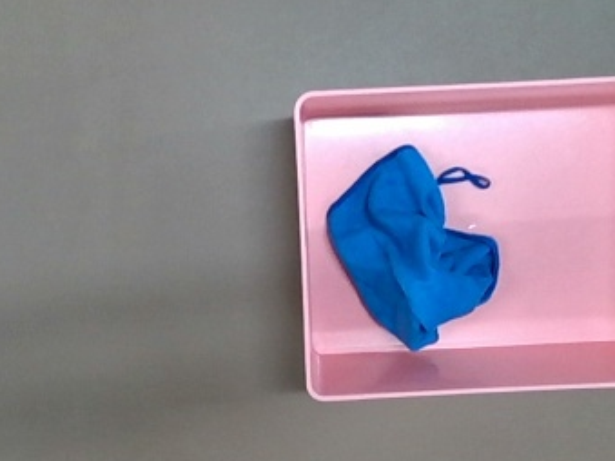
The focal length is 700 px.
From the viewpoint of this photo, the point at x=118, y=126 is 0.623 m away.
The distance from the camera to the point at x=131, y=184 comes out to 0.629 m.
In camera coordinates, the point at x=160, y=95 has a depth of 0.622 m.
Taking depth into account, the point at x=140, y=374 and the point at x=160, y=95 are 0.258 m apart.
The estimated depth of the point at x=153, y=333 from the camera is 0.643 m.
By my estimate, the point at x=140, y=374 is 0.647 m from the camera.
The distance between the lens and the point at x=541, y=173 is 0.647 m.
